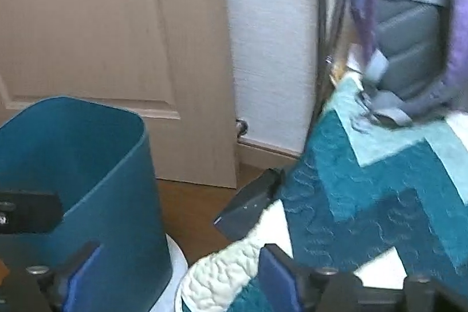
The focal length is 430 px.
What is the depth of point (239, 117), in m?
1.05
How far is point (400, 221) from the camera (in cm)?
43.5
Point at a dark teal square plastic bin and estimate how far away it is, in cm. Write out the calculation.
Location: (83, 151)
Edges: (17, 114), (153, 303)
Size in the image = √((153 − 17)² + (303 − 114)²) = 233 px
Actual size ≈ 34.6 cm
Distance = focal length × actual size ÷ size in the image = 430 × 34.6 ÷ 233 = 63.9 cm
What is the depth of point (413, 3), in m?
0.49
